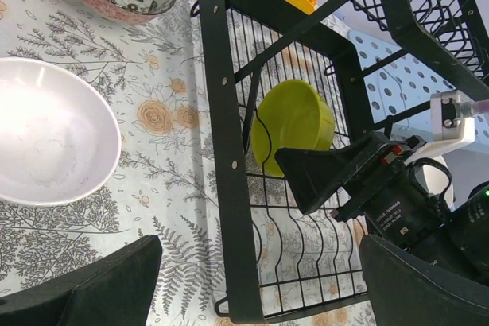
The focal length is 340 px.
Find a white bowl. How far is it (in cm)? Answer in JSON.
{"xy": [25, 123], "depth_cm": 27.9}
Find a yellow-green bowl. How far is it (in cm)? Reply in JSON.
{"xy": [294, 111], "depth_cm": 41.0}
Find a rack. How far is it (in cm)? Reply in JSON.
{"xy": [292, 265], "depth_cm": 44.0}
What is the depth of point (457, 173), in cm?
86.9
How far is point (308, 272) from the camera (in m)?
0.46
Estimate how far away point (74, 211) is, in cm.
28.9
